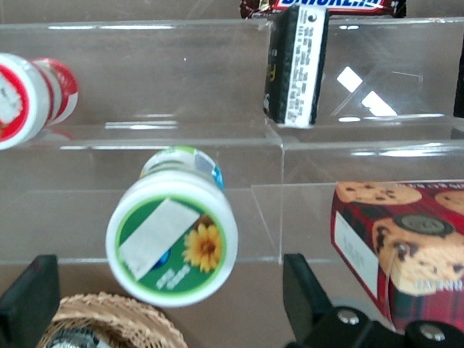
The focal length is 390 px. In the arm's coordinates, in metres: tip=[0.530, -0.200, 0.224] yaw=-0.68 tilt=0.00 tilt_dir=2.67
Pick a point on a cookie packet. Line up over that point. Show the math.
Cookie packet: pixel (426, 245)
Spot straight below the gripper: (172, 256)
Gap right in the picture ≈ 0.105 m
Gap up in the picture ≈ 0.001 m
Picture right, in the arm's axes = (cos(yaw), sin(yaw)) = (cos(-0.68), sin(-0.68)) = (0.778, -0.629)
Picture up, in the arm's axes = (-sin(yaw), cos(yaw)) = (0.629, 0.778)
Move = gap right × picture right + gap up × picture up = 0.105 × (0.778, -0.629) + 0.001 × (0.629, 0.778) = (0.082, -0.065) m
Target = tip + move = (0.530, -0.200) + (0.082, -0.065) = (0.612, -0.265) m
Distance to move = √(0.082² + (-0.065)²) = 0.105 m
Lined up before moving (within 0.02 m)? 0.105 ≥ 0.02, so no
